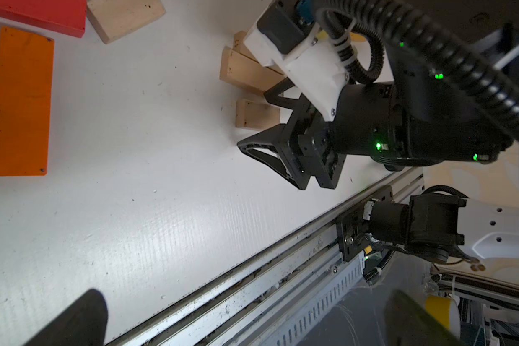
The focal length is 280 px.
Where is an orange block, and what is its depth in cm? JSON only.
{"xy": [22, 107], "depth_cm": 17.9}
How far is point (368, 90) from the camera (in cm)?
22.5
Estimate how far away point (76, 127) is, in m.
0.210
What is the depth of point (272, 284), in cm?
33.9
